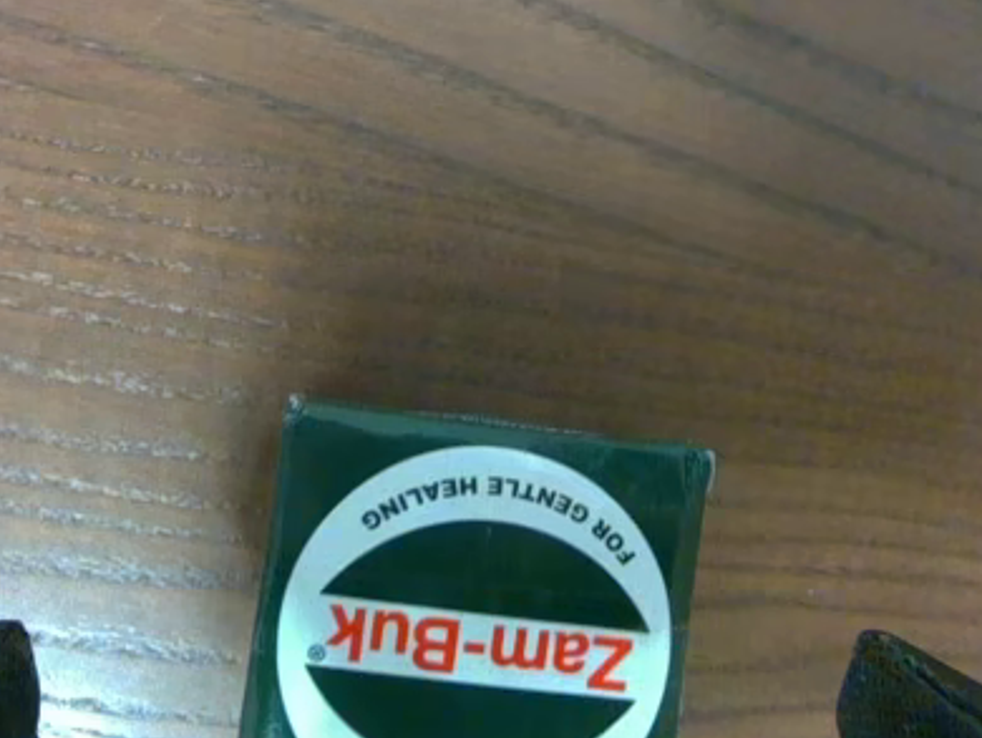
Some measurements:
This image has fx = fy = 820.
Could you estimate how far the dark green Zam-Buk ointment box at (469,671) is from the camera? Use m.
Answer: 0.113
